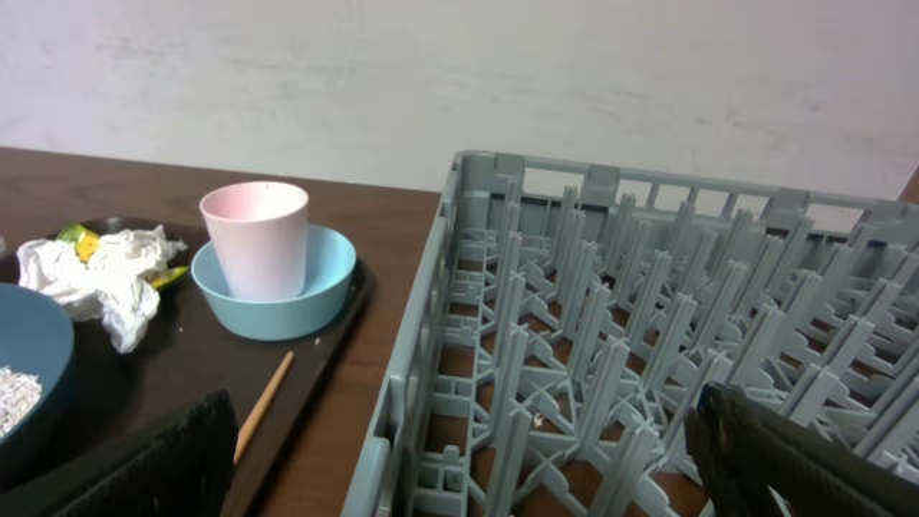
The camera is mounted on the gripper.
Am I, at my fingertips, closer than 15 cm to the cup at x=257, y=236?
Options: Yes | No
No

lateral delta fingertips to the stick at x=264, y=407
Options: 11.8 cm to the right | 11.8 cm to the left
11.8 cm to the left

In the left-right direction, how far is the rack at x=618, y=345 from the fingers?
Options: 8.3 cm to the left | 8.3 cm to the right
8.3 cm to the right

By how much should the gripper move forward to bring its tips level with the rack at x=618, y=345?
Options: 12.8 cm | 5.8 cm | 2.6 cm | 1.2 cm
12.8 cm

